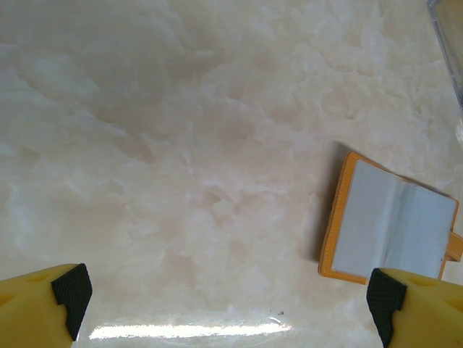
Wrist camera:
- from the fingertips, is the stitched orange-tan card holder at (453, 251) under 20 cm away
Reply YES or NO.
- NO.
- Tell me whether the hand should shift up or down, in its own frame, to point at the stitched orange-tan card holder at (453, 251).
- Down.
